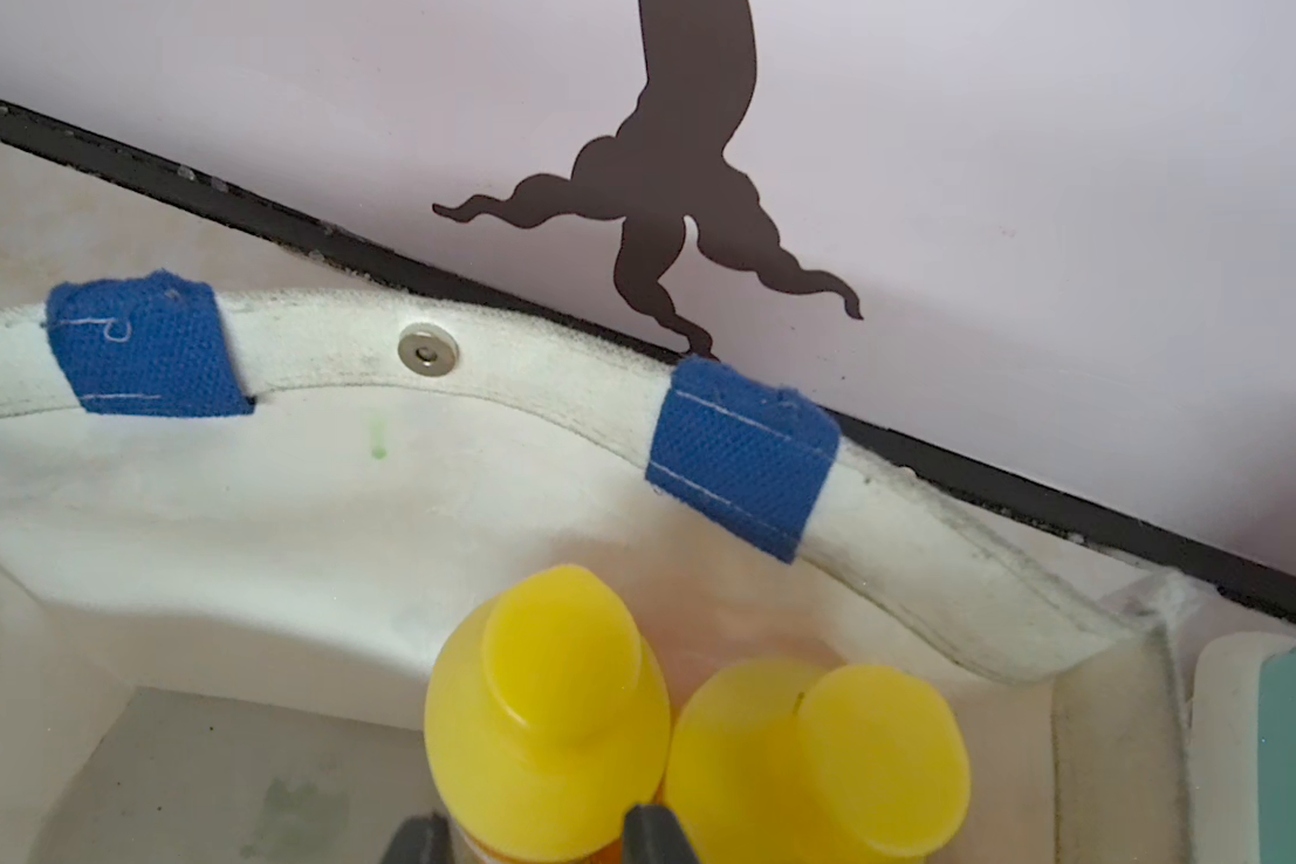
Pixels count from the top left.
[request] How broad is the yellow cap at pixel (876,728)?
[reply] 2.6 centimetres
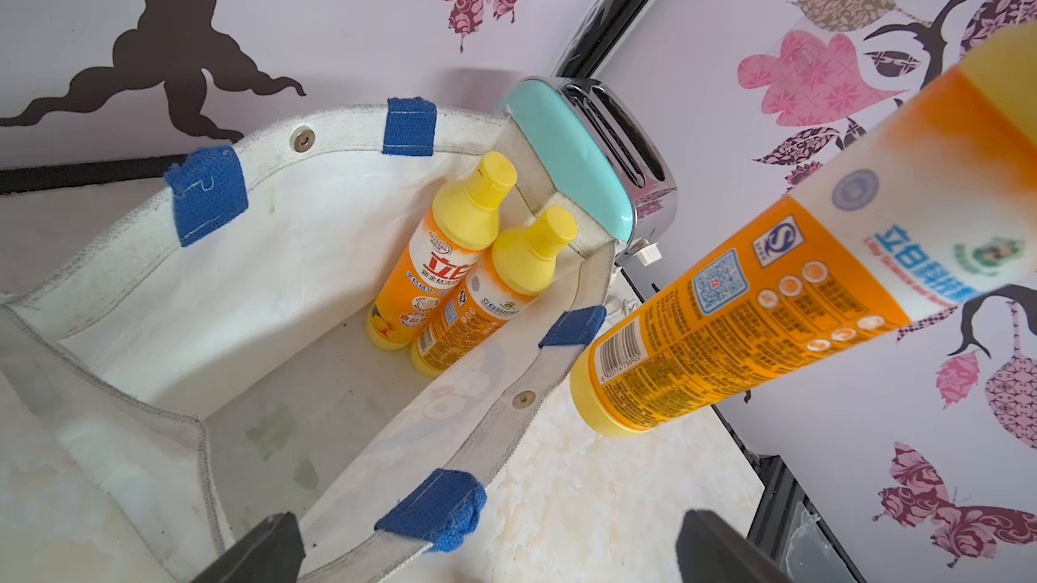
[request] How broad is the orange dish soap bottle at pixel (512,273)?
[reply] 5.1 centimetres
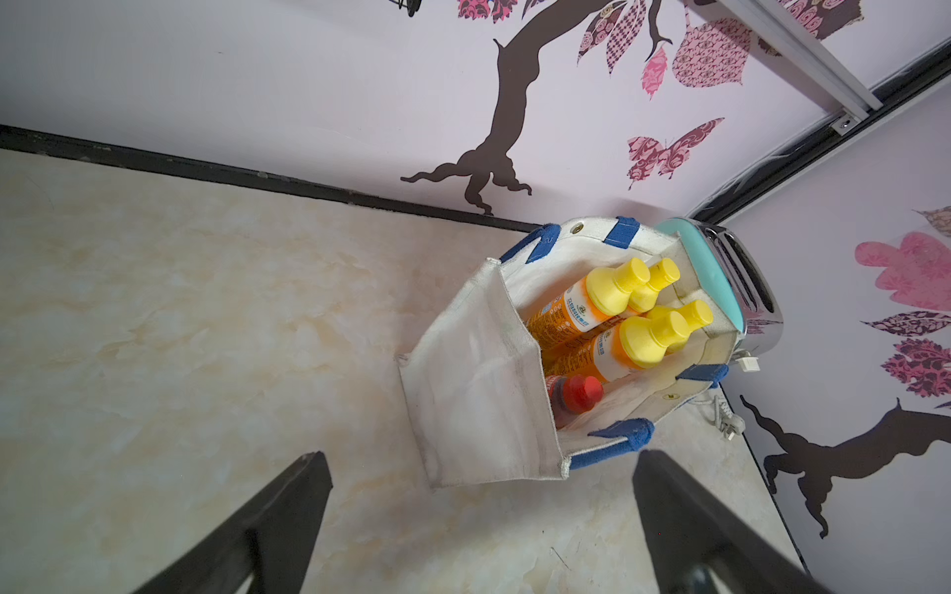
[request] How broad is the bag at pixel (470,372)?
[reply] 16.0 centimetres
